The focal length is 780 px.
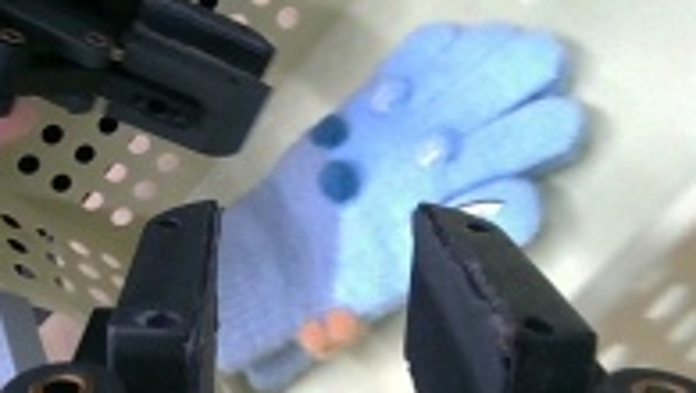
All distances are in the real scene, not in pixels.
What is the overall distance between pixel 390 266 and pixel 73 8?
11.2cm

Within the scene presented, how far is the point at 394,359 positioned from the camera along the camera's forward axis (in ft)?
0.788

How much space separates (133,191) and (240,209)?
2.88 inches

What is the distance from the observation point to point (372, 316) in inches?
9.03

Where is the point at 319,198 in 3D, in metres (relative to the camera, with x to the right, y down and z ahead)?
(-0.010, 0.001, 0.246)

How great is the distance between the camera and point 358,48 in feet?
1.012

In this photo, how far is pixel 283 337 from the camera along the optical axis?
0.762ft

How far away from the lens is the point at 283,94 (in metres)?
0.324

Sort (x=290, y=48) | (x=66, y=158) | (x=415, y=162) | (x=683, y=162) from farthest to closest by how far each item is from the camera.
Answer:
(x=290, y=48)
(x=66, y=158)
(x=415, y=162)
(x=683, y=162)

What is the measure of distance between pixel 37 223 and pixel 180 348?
0.238 m

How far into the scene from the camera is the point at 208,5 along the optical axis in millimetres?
294

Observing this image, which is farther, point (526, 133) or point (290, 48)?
point (290, 48)

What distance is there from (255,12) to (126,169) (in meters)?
0.081

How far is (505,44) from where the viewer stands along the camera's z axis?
246mm

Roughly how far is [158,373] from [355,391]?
0.590 ft

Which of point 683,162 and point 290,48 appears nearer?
point 683,162

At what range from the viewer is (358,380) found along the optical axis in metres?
0.244

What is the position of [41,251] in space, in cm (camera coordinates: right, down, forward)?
(-11.1, 2.0, 26.9)

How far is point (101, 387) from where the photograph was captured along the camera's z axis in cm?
6.6

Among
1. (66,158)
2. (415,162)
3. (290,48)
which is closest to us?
(415,162)

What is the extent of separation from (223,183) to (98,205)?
2.05 inches

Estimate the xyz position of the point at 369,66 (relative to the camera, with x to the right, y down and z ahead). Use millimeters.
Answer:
(7, -50, 301)

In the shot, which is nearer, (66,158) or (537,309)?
(537,309)
